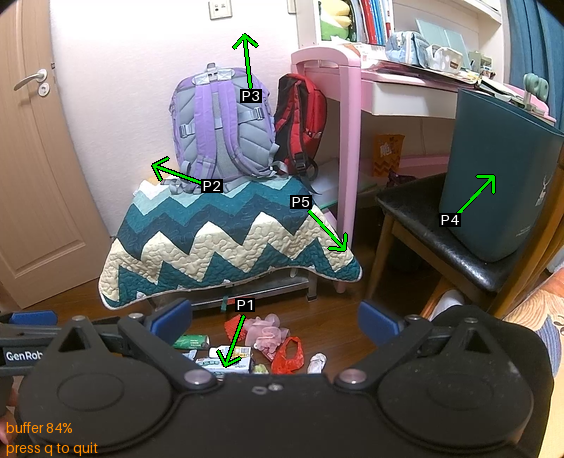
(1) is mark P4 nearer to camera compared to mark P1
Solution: yes
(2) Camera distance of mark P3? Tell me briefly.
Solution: Measured from the camera, mark P3 is 30in away.
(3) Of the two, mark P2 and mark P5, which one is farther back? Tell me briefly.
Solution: As for mark P2 and mark P5, the farther away is mark P2.
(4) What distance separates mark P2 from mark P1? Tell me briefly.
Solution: Straight-line distance, mark P2 to mark P1: 33in.
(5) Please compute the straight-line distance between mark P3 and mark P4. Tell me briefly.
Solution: The direct distance between mark P3 and mark P4 works out to 37in.
